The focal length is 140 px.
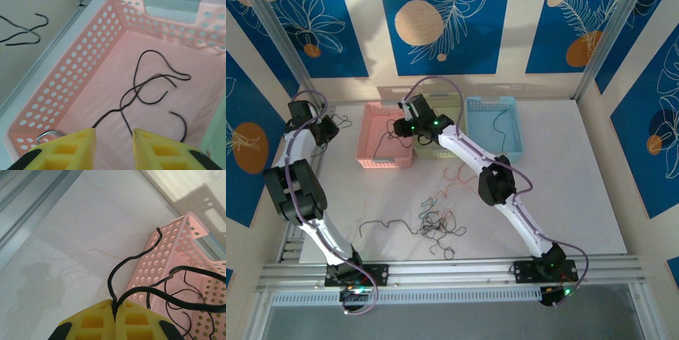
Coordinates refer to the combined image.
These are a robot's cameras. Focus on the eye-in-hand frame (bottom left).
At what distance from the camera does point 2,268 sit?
0.168 m

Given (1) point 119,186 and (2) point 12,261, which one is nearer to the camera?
(2) point 12,261

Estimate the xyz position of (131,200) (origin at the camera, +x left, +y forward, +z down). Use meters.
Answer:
(-0.037, 0.272, -0.107)

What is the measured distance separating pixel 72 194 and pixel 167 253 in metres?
0.171

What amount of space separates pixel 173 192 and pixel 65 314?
13.24 inches

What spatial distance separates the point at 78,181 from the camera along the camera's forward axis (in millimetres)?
224

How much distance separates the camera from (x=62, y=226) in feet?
0.675

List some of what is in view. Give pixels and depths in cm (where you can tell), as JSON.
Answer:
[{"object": "thin black cable", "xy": [111, 275]}, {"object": "pale tabletop", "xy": [70, 223], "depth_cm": 21.2}, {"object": "pink basket", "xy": [166, 258], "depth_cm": 19.3}]

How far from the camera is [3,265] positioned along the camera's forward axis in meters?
0.170

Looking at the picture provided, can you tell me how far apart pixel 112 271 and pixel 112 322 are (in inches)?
6.63

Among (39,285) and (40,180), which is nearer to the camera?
(39,285)

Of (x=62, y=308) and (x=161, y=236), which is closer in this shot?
(x=62, y=308)

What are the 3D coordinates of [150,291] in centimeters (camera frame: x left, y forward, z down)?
(-2.1, 7.7, 2.0)

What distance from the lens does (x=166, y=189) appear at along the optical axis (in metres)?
0.325

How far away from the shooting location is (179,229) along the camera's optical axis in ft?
0.677

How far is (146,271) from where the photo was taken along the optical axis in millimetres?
220

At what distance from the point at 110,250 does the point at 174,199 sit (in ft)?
0.731

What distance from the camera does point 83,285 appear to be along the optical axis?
0.695 ft
